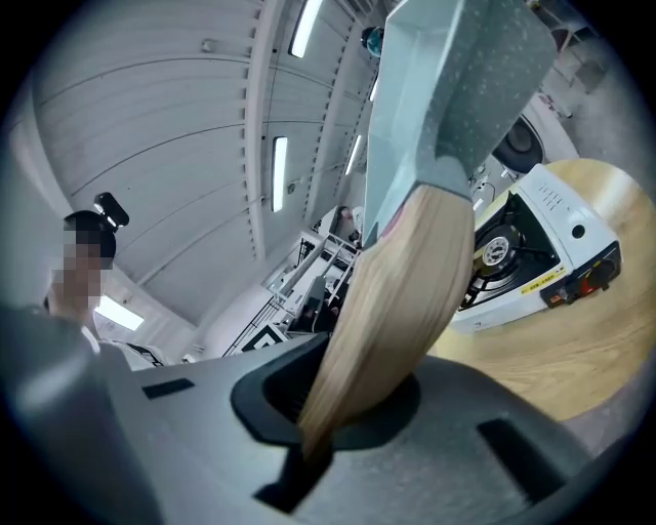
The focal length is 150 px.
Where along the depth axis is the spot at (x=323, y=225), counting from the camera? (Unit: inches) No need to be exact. 214
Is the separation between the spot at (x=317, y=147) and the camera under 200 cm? no
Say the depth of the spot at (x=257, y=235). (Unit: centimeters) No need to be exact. 279
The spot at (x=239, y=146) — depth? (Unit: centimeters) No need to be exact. 155
